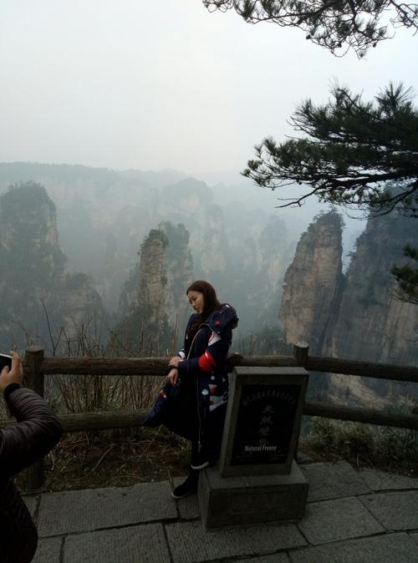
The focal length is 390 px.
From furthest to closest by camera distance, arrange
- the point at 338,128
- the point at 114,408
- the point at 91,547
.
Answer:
the point at 338,128
the point at 114,408
the point at 91,547

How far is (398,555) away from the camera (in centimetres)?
211

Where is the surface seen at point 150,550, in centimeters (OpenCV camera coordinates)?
(-30, 139, 201)

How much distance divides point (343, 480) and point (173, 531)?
129 centimetres

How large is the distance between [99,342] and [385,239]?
112ft

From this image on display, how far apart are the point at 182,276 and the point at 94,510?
2270 inches

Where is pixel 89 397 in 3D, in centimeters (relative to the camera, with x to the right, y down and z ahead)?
(-94, 91, 307)

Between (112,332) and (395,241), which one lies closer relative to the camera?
(112,332)

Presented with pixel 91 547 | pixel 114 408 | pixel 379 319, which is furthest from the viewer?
pixel 379 319

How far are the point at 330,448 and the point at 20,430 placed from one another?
107 inches

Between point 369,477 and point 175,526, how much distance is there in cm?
149

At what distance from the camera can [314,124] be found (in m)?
3.80

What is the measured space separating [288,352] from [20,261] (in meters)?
43.6

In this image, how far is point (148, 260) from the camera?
119 ft

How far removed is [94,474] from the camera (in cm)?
262

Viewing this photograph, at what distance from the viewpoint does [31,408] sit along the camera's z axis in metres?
1.18

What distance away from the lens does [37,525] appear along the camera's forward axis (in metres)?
2.15

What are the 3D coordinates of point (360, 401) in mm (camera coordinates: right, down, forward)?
(10318, 8158, 26625)

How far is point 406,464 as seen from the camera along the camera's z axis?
9.95 ft

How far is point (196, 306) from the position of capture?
7.27 feet

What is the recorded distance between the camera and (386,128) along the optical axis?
3.38 meters

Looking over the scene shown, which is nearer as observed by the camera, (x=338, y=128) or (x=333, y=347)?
(x=338, y=128)

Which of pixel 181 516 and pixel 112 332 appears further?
pixel 112 332
